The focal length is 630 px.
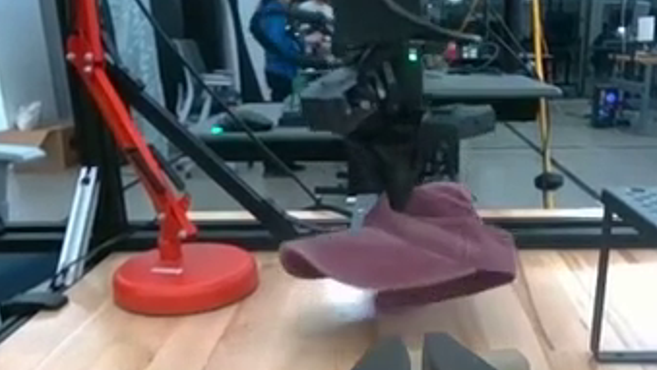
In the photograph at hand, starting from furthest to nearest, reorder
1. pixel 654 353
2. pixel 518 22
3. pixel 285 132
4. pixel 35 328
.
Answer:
pixel 518 22 → pixel 285 132 → pixel 35 328 → pixel 654 353

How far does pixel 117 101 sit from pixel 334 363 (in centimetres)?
38.6

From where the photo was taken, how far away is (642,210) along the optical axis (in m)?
0.400

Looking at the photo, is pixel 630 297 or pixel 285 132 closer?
pixel 630 297

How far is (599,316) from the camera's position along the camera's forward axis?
1.560ft

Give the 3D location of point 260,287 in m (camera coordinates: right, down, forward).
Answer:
(-0.071, 0.109, 0.661)

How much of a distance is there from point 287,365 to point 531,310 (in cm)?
23.9

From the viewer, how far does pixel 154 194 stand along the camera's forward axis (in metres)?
0.660

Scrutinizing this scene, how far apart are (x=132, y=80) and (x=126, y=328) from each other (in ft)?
0.984

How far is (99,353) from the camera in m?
0.528

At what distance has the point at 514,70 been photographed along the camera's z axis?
154.2 cm

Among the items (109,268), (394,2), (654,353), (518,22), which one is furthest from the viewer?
(518,22)

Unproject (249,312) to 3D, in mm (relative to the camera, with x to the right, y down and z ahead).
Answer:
(-76, 124, 601)

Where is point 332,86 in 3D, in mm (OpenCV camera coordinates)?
(4, -77, 511)

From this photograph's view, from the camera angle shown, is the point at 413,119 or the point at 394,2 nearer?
the point at 394,2

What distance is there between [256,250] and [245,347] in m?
0.257

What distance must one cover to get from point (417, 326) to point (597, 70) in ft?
16.515

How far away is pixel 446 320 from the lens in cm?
56.3

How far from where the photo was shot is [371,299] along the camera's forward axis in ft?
2.033

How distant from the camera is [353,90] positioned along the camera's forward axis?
49.1 centimetres

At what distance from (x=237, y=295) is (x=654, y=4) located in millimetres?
5074

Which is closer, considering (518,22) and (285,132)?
(285,132)

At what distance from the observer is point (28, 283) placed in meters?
0.740
